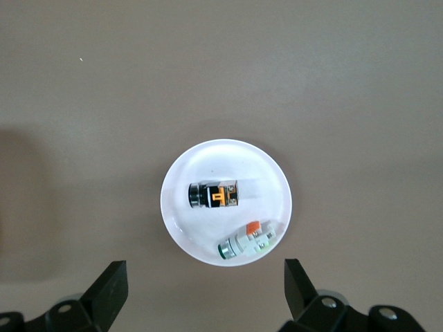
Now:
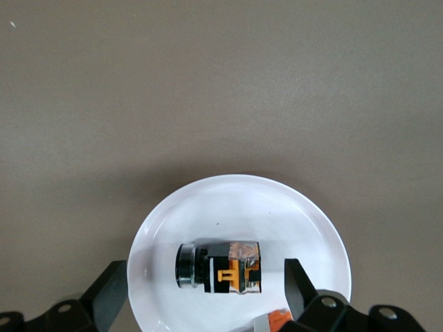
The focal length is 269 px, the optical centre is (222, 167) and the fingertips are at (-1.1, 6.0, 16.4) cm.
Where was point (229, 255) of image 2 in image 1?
[218, 185]
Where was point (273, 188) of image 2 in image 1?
[244, 147]
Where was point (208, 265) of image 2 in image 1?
[206, 191]
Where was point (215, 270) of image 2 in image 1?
[210, 194]
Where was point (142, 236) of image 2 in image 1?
[167, 181]
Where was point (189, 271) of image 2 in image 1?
[196, 197]
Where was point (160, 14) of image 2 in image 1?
[169, 46]
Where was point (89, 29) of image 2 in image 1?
[126, 58]
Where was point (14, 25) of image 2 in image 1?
[81, 59]
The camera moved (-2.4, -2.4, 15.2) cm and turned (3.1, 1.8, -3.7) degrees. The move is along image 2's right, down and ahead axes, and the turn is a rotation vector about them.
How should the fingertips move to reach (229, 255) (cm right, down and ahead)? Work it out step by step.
Match in image 1: (218, 185)
Lens distortion: small
Corrected for the turn = (218, 185) rotated by (-3.1, -1.8, 3.7) degrees = (208, 199)
Disparity in y = 199 - 255 = -56 px
Pixels from centre = 199 - 167 = 32 px
Depth = (focal length * move down - pixels from centre * move ahead) / disparity = (269 * (-2.4) - 32 * 15.2) / (-56) = (-645.6 - 486.4) / (-56) = -1132 / (-56) = 20.2 cm
Right of the camera = (x - centre x) * depth / focal length = (229 - 222) * 20.2 / 269 = 0.5 cm
Down from the camera = (y - centre y) * depth / focal length = (255 - 167) * 20.2 / 269 = 6.6 cm
From the fingertips = (right, down, depth) - fingertips = (0.5, 6.6, 20.2) - (-1.1, 6.0, 16.4) = (1.6, 0.6, 3.8) cm
Between the fingers? no
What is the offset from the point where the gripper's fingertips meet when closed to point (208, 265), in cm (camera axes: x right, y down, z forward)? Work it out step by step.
Match in image 1: (206, 191)
Lens distortion: small
Corrected for the turn = (206, 191) rotated by (-3.1, -1.8, 3.7) degrees = (195, 204)
Disparity in y = 204 - 265 = -61 px
Pixels from centre = 204 - 167 = 37 px
Depth = (focal length * move down - pixels from centre * move ahead) / disparity = (269 * (-2.4) - 37 * 15.2) / (-61) = (-645.6 - 562.4) / (-61) = -1208 / (-61) = 19.8 cm
Right of the camera = (x - centre x) * depth / focal length = (208 - 222) * 19.8 / 269 = -1.0 cm
Down from the camera = (y - centre y) * depth / focal length = (265 - 167) * 19.8 / 269 = 7.2 cm
From the fingertips = (right, down, depth) - fingertips = (-1.0, 7.2, 19.8) - (-1.1, 6.0, 16.4) = (0.1, 1.2, 3.4) cm
Between the fingers? no
